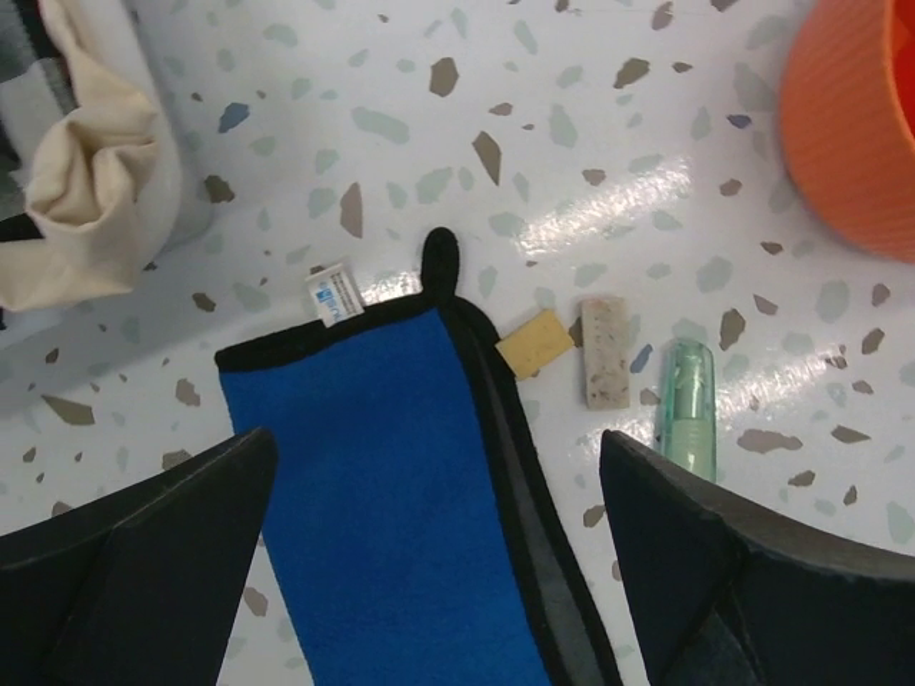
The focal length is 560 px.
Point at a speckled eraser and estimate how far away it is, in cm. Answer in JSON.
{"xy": [605, 320], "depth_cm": 26.9}
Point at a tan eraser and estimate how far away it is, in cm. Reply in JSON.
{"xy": [541, 339], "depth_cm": 27.0}
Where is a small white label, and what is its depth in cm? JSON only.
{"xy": [332, 289], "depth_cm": 27.9}
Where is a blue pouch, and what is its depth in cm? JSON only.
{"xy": [423, 560], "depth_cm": 28.8}
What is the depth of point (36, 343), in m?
0.30
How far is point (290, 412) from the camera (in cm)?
26.9
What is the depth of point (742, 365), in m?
0.28
